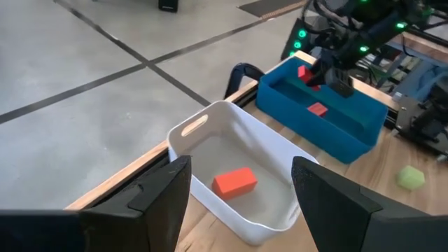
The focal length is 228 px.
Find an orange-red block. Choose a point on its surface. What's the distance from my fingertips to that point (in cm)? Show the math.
Where the fingertips would meet: at (246, 167), depth ≈ 11.0 cm
Orange-red block: at (234, 181), depth ≈ 33.3 cm
Ahead = object depth - fingertip depth = 33.3 - 11.0 = 22.3 cm
Right of the fingertips ≈ 0.4 cm
Down from the fingertips ≈ 5.9 cm
Distance = √(ahead² + right² + down²) = √(22.3² + 0.4² + 5.9²) = 23.1 cm
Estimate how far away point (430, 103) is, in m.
0.529
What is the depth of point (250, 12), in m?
3.535
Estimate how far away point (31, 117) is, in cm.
138.9
